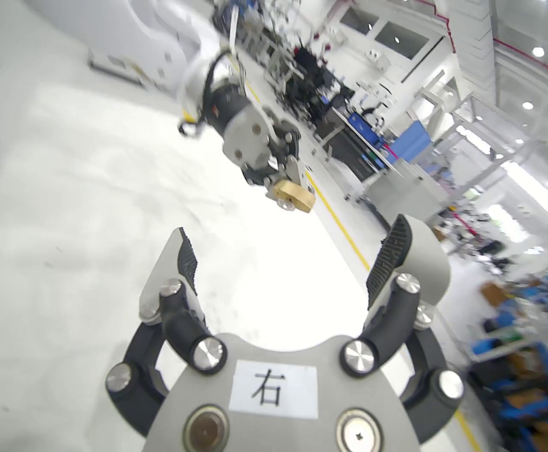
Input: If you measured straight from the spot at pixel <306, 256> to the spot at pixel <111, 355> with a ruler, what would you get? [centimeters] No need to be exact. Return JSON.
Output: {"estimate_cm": 35}
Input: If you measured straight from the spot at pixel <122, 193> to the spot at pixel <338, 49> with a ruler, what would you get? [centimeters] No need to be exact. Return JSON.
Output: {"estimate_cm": 781}
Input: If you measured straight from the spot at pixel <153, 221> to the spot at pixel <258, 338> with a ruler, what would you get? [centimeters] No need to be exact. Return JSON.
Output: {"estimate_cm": 23}
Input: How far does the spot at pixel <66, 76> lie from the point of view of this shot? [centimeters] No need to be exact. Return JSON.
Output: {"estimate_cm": 40}
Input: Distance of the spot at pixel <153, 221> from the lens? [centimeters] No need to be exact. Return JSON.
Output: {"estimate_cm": 30}
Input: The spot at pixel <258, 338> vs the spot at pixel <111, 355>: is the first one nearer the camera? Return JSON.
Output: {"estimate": false}
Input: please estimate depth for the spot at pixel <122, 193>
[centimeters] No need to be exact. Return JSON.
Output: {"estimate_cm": 31}
